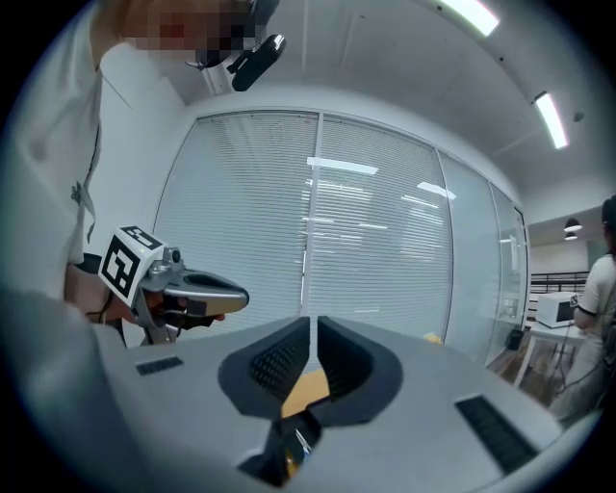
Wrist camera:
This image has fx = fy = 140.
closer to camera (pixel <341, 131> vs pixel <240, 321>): Pixel <240, 321>
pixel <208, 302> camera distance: 14.9 cm
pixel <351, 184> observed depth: 85.6 cm
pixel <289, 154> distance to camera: 84.4 cm
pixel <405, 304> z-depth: 79.1 cm
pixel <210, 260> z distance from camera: 73.3 cm
